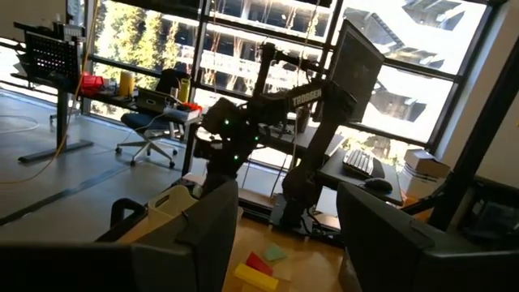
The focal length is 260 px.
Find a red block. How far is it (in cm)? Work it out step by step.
Pixel: (255, 262)
Edges: (248, 258), (272, 270)
Apparent span = sqrt((272 - 248)^2 + (270 - 258)^2) = 27 px
True span: about 6.0 cm
Distance = focal length * true span / apparent span = 260 * 6.0 / 27 = 57.8 cm
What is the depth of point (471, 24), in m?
2.975
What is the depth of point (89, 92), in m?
2.135
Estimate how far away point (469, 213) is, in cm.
298.8
